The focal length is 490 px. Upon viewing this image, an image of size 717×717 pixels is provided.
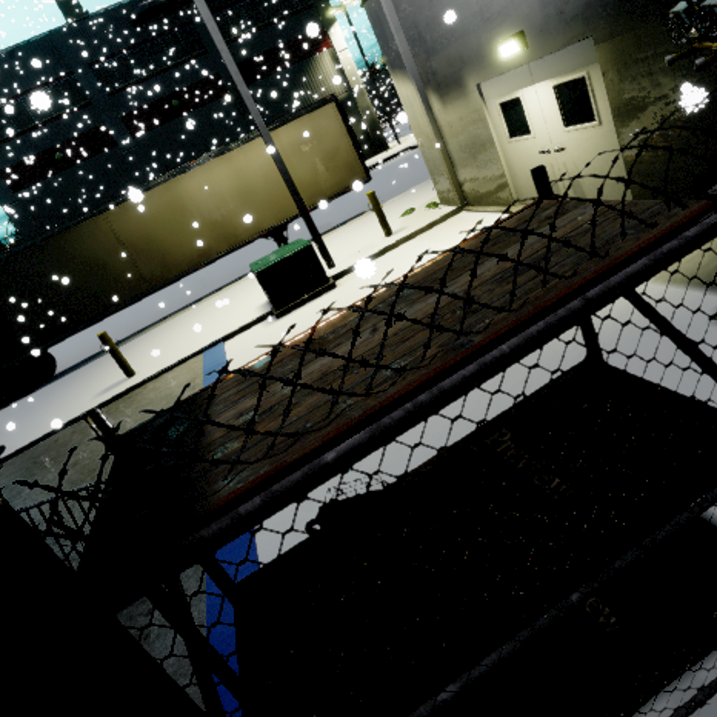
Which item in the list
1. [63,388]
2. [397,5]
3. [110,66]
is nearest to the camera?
[397,5]

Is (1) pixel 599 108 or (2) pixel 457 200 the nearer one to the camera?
(1) pixel 599 108

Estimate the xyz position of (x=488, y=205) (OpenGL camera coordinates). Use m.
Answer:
(2.95, 3.47, -10.84)

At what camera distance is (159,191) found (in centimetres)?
1406

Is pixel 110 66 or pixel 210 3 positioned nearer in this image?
pixel 110 66

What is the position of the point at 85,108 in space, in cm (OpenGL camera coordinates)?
(-1713, 1573, -3011)

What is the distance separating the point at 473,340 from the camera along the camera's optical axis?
163cm

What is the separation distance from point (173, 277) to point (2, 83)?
25.0 meters

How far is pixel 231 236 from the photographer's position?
591 inches

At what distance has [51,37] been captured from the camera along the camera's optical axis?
28.5 m

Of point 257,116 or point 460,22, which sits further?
point 257,116

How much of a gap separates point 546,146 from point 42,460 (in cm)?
1071

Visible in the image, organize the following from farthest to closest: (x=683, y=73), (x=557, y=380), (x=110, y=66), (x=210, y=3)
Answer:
(x=210, y=3)
(x=110, y=66)
(x=683, y=73)
(x=557, y=380)

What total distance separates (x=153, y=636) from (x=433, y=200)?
39.3ft

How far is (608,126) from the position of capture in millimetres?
6844

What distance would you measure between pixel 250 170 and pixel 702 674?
1497 cm

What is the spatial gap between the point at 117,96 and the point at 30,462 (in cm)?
2937

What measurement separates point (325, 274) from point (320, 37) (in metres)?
27.2

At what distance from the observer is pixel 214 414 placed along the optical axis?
6.79 feet

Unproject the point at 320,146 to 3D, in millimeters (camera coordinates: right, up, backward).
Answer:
(-1167, 6630, -14963)

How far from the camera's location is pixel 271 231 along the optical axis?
15308 millimetres

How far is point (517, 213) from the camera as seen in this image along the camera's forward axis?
2.57 m

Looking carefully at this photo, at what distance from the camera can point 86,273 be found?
14179 mm
